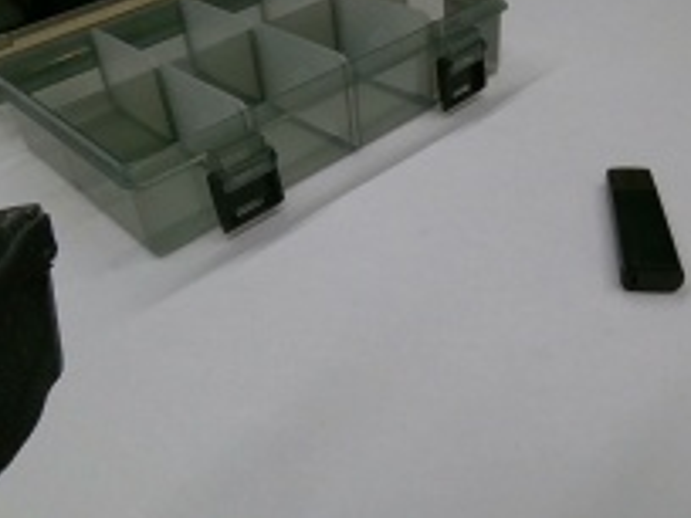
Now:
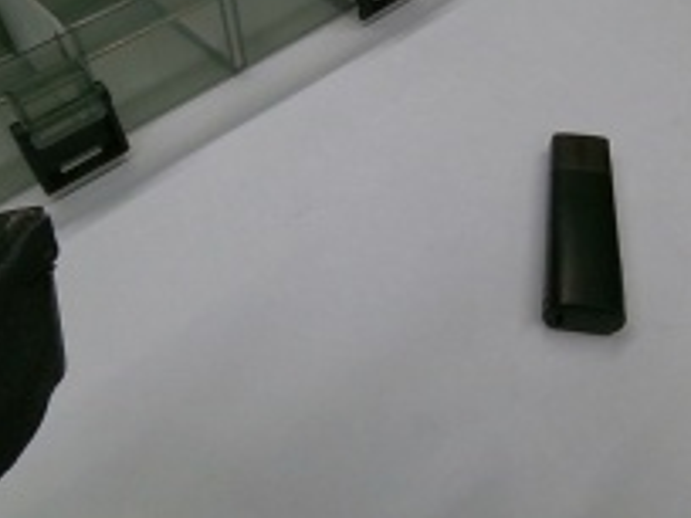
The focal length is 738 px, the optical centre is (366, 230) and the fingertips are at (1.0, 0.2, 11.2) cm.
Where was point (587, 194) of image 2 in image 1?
[642, 202]
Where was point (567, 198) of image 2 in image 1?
[626, 206]
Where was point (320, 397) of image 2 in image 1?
[459, 344]
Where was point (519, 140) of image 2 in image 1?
[581, 180]
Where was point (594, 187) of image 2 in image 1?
[646, 199]
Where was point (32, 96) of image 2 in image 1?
[226, 152]
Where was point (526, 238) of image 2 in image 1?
[597, 237]
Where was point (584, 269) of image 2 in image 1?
[650, 244]
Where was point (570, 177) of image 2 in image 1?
[626, 194]
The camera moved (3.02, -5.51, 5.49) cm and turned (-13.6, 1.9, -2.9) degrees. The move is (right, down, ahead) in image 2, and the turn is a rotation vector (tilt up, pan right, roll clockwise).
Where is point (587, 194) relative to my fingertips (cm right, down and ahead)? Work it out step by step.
Match in image 1: (642, 202)
Lens distortion: small
With the camera's turn undone = (642, 202) rotated by (13.6, -1.9, 2.9) degrees = (629, 37)
Parallax in y = 37 - 194 = -157 px
Pixels from centre = 37 - 230 = -193 px
Depth = (focal length * move down - pixels from centre * move ahead) / parallax = (738 * (-5.51) - (-193) * 5.49) / (-157) = (-4066.38 - (-1059.57)) / (-157) = -3006.81 / (-157) = 19.2 cm
Right of the camera = (x - centre x) * depth / focal length = (587 - 366) * 19.2 / 738 = 5.7 cm
Down from the camera = (y - centre y) * depth / focal length = (194 - 230) * 19.2 / 738 = -0.9 cm
Offset = (right, down, depth) - fingertips = (5.7, -0.9, 19.2) - (1.0, 0.2, 11.2) = (4.7, -1.1, 8.0) cm
Between the fingers? no
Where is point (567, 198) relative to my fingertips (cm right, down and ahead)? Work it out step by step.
Match in image 1: (626, 206)
Lens distortion: small
With the camera's turn undone = (626, 206) rotated by (13.6, -1.9, 2.9) degrees = (613, 40)
Parallax in y = 40 - 198 = -158 px
Pixels from centre = 40 - 230 = -190 px
Depth = (focal length * move down - pixels from centre * move ahead) / parallax = (738 * (-5.51) - (-190) * 5.49) / (-158) = (-4066.38 - (-1043.1)) / (-158) = -3023.28 / (-158) = 19.1 cm
Right of the camera = (x - centre x) * depth / focal length = (567 - 366) * 19.1 / 738 = 5.2 cm
Down from the camera = (y - centre y) * depth / focal length = (198 - 230) * 19.1 / 738 = -0.8 cm
Offset = (right, down, depth) - fingertips = (5.2, -0.8, 19.1) - (1.0, 0.2, 11.2) = (4.2, -1.0, 7.9) cm
Between the fingers? no
